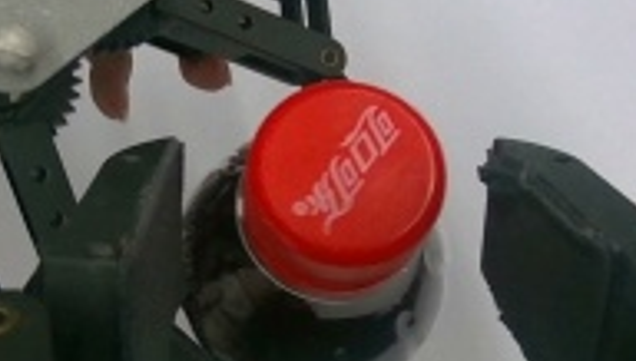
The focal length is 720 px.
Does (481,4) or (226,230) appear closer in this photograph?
(226,230)

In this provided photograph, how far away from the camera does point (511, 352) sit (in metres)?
0.293

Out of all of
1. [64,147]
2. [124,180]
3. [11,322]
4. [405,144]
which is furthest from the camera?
[64,147]

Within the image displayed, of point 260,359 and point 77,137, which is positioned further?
point 77,137

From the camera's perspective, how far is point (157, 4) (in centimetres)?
15.5

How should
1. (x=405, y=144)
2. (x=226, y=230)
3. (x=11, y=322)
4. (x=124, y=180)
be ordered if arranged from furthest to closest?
(x=226, y=230) → (x=405, y=144) → (x=124, y=180) → (x=11, y=322)

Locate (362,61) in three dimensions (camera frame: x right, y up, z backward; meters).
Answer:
(0.020, 0.054, -0.325)

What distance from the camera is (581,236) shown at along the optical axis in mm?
79

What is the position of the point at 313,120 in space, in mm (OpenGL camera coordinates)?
(-1, 9, -111)

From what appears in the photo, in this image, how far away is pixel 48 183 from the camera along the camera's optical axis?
14.4 cm

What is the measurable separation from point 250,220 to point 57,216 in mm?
54

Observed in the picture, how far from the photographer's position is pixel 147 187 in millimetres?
86

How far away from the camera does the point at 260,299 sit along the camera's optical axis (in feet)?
0.468

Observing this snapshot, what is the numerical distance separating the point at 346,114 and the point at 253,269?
4.3 centimetres

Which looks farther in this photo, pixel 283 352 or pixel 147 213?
pixel 283 352

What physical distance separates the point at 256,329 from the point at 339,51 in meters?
0.071

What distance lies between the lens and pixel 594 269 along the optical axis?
0.077m

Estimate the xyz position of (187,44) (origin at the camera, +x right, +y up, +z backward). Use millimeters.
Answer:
(-31, 33, -170)

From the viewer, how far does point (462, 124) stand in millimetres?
320

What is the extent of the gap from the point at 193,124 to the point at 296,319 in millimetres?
184

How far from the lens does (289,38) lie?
170 mm

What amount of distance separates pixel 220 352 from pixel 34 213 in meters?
0.048

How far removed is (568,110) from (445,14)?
7.0cm
